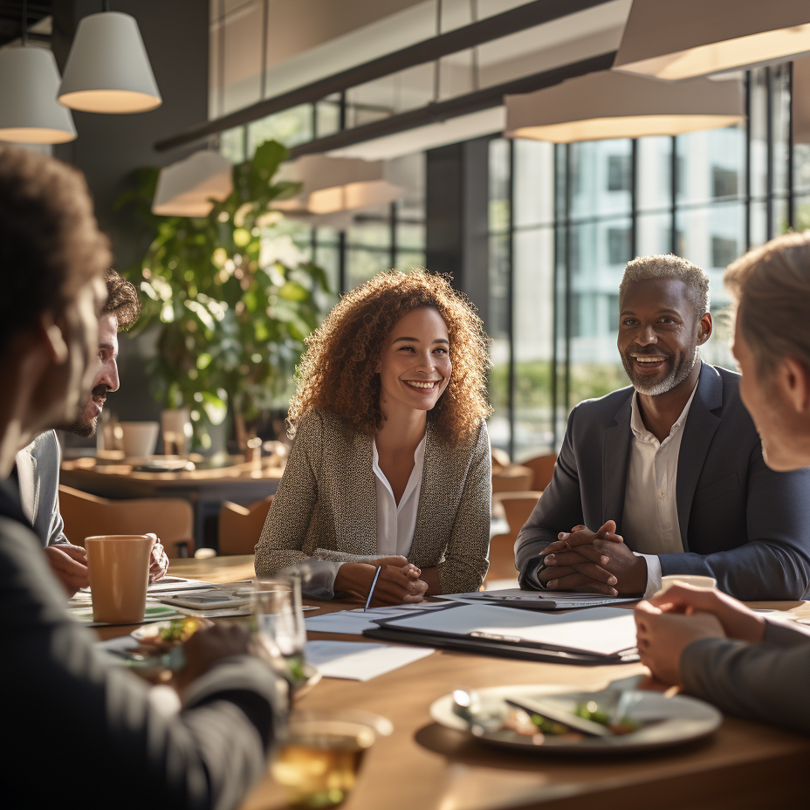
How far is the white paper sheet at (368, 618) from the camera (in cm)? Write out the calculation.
Edges: (308, 617), (456, 605)
Actual size ~ 26.5 cm
Size in the image = sqrt((456 - 308)**2 + (617 - 605)**2) = 148 px
Focal length ~ 1030 px
Distance = focal length * actual size / size in the image = 1030 * 26.5 / 148 = 184.4 cm
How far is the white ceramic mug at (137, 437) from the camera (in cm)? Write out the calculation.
Edges: (120, 425), (159, 425)
Actual size ~ 23.7 cm
Size in the image = 159 - 120 = 39 px
Distance = focal length * actual size / size in the image = 1030 * 23.7 / 39 = 625.9 cm
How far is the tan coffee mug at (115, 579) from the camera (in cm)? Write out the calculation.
Edges: (117, 535), (117, 623)
Actual size ~ 15.0 cm
Size in the image = 623 - 535 = 88 px
Distance = focal length * actual size / size in the image = 1030 * 15.0 / 88 = 175.6 cm
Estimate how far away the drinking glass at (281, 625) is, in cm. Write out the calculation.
Edges: (283, 579), (295, 688)
Actual size ~ 13.4 cm
Size in the image = sqrt((295 - 283)**2 + (688 - 579)**2) = 110 px
Distance = focal length * actual size / size in the image = 1030 * 13.4 / 110 = 125.5 cm
